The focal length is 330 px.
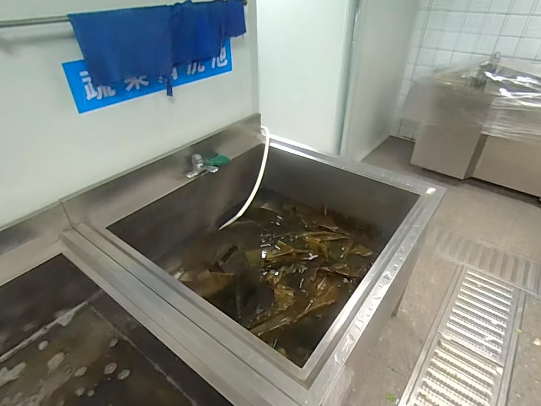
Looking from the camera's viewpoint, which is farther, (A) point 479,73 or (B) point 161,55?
(A) point 479,73

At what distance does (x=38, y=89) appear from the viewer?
3.396ft

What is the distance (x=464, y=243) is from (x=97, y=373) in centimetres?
207.3

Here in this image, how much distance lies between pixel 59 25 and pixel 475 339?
2.08 metres

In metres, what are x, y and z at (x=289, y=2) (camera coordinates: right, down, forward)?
(0.124, -1.339, 2.181)

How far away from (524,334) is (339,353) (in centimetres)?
140.4

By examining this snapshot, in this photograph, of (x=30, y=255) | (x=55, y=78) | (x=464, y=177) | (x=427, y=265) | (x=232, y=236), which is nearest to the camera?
(x=30, y=255)

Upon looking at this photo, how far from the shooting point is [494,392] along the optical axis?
1.34 meters

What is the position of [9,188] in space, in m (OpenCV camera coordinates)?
(-0.843, -0.048, 1.051)

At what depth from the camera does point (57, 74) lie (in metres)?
1.07

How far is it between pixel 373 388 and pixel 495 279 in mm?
1034

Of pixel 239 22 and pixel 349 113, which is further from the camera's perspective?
pixel 349 113

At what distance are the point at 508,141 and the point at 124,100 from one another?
239.5 cm

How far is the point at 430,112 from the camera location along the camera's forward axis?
248.9 cm

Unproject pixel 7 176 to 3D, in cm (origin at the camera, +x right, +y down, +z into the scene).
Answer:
(-81.7, -8.2, 101.3)

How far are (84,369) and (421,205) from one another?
1.19 metres

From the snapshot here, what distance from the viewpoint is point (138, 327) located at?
1.02 meters

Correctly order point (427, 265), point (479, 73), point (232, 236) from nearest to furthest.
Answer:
point (232, 236) → point (427, 265) → point (479, 73)

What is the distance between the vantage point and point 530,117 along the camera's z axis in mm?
2082

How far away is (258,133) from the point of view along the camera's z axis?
1.65 meters

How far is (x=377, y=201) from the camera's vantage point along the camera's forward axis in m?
1.44

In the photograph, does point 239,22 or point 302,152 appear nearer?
point 239,22

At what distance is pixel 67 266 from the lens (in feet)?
3.42
